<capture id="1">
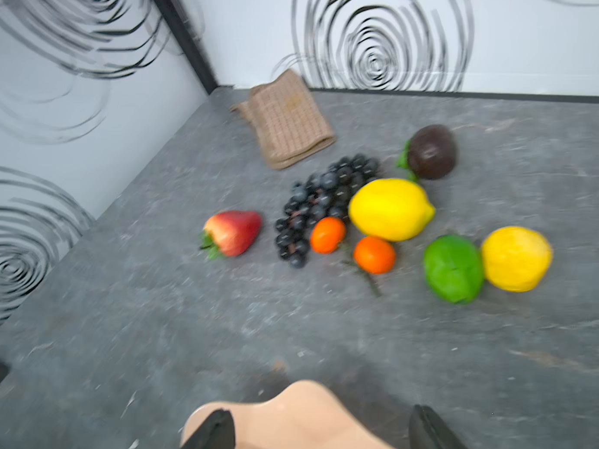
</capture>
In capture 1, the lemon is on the right.
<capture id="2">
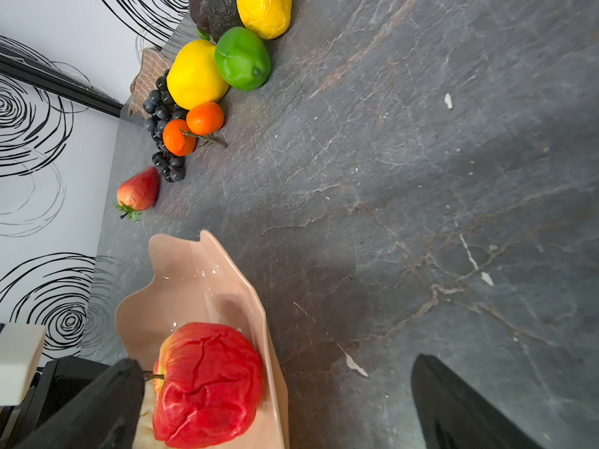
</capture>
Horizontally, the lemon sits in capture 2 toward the left.
